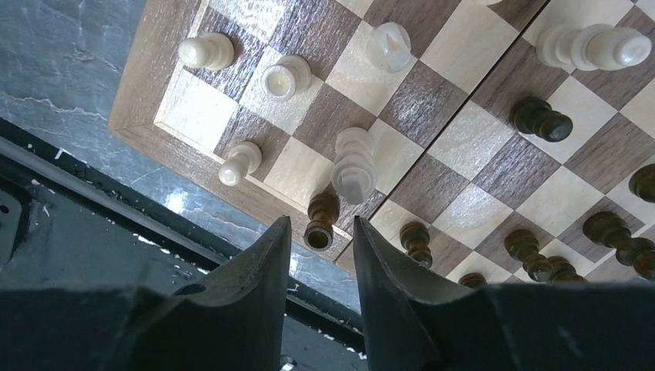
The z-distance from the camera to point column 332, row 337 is 0.258 m.
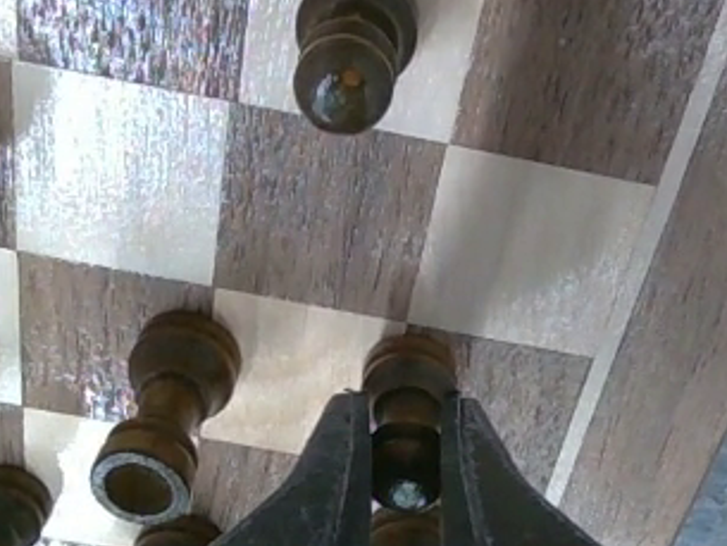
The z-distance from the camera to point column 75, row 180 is 0.151 m.
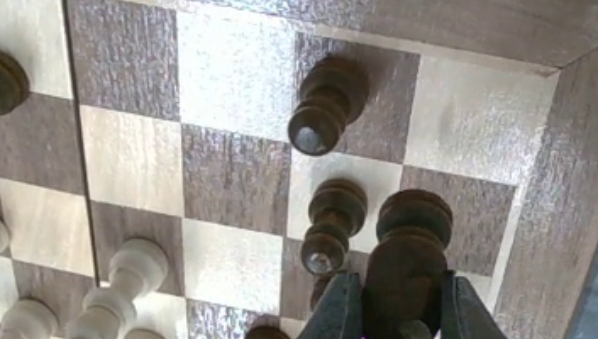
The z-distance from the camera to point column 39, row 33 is 0.198 m.
